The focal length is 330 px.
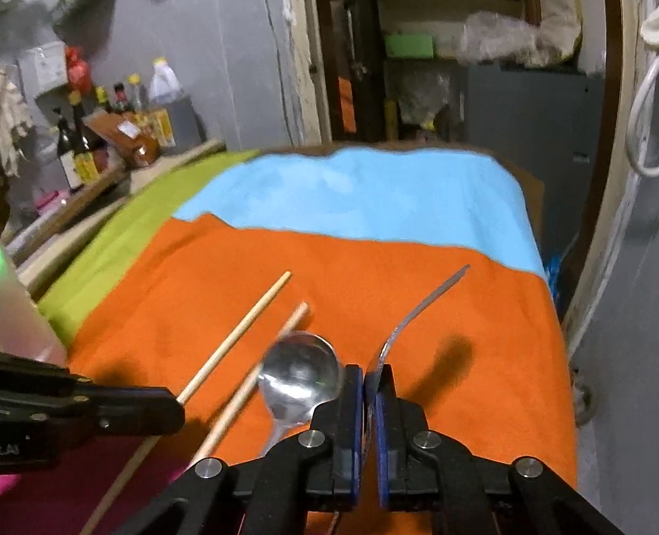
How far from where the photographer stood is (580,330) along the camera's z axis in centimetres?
74.7

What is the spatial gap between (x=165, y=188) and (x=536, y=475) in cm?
50.2

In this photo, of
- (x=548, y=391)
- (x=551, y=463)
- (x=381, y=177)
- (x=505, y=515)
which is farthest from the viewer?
(x=381, y=177)

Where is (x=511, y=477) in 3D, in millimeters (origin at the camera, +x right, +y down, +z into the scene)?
(42, 50, 58)

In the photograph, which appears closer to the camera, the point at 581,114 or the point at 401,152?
the point at 401,152

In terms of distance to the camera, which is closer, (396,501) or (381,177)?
(396,501)

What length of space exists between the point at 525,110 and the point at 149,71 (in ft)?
3.546

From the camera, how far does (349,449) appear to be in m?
0.074

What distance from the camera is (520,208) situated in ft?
0.879

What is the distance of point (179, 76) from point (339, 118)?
17.23 inches

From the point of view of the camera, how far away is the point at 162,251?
28.0 centimetres

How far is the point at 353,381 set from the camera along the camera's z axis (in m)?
0.108

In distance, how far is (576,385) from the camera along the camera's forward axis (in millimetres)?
769

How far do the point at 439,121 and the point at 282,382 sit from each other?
5.349 feet

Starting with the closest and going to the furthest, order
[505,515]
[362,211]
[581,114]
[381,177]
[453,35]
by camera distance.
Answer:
1. [505,515]
2. [362,211]
3. [381,177]
4. [581,114]
5. [453,35]

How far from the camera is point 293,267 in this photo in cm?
24.1

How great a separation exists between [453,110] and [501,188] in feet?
3.500

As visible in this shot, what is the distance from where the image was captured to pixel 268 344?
189 mm

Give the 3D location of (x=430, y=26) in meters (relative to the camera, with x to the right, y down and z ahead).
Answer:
(0.517, -1.358, 1.420)

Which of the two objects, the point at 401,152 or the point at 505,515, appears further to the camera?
the point at 401,152

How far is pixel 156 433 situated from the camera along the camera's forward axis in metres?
0.118

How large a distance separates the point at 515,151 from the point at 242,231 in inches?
36.67

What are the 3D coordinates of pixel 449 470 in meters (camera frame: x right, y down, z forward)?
(0.027, 0.048, 0.063)
